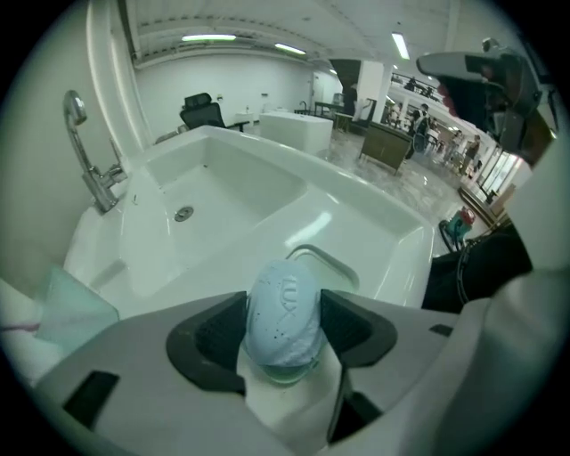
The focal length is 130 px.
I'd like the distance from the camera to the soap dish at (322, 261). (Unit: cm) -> 14.2 cm
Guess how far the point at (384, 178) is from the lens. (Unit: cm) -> 189.3 cm
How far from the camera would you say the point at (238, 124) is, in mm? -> 1290 mm
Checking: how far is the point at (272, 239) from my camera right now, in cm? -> 16.1 cm
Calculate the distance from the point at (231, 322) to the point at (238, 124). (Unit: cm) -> 182.1 cm
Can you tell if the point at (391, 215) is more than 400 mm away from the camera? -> No
